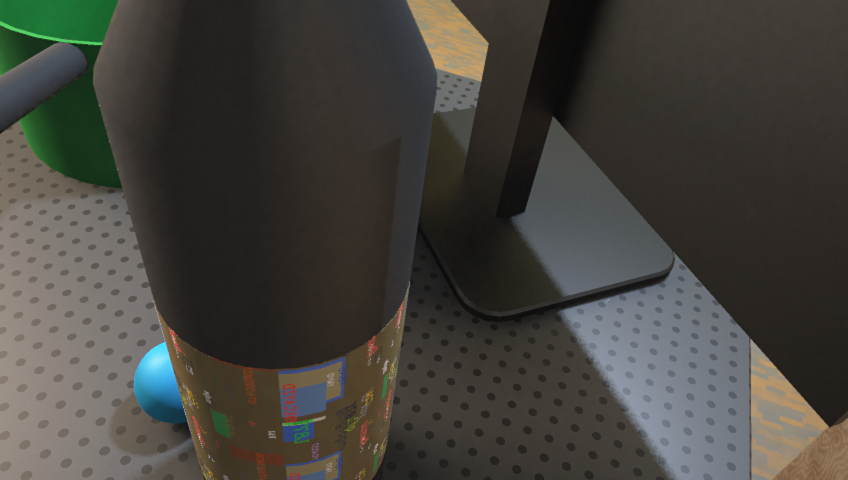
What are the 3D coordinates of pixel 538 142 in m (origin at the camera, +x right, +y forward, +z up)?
(0.076, 0.436, 0.065)

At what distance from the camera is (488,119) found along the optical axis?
0.454 metres

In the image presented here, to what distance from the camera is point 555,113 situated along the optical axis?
42.3 centimetres

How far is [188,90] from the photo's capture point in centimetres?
13.9

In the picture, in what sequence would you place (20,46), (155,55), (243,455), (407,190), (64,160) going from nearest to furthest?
(155,55), (407,190), (243,455), (20,46), (64,160)

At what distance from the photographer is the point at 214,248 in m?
0.162

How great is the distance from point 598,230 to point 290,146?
37.0cm

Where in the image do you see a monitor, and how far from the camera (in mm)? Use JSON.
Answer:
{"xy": [678, 145], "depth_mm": 327}

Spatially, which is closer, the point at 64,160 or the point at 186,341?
the point at 186,341

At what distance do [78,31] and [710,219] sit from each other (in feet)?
1.689

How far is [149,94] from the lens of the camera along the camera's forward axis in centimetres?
14.2

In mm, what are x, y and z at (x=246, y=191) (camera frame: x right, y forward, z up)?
(-40, 148, 11)

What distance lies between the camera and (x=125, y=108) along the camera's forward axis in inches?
5.77

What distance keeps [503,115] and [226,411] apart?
0.283 metres

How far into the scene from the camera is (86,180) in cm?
46.7

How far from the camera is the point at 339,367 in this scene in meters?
0.207
